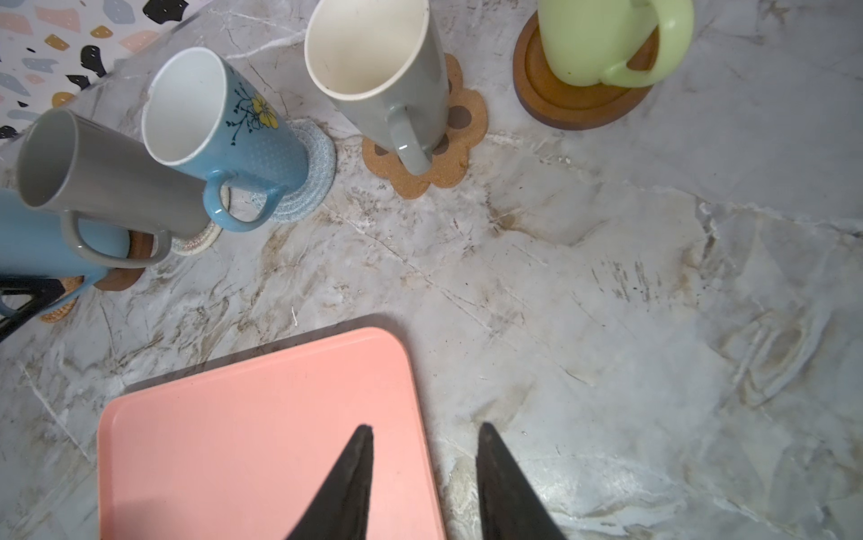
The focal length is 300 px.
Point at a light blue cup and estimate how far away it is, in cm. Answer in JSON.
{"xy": [214, 132], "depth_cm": 20.2}
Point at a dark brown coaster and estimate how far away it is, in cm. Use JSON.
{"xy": [121, 278], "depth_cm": 36.5}
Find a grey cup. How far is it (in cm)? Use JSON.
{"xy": [88, 173], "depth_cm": 23.6}
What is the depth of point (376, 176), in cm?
28.9
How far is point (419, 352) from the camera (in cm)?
25.6
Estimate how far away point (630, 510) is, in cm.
20.0
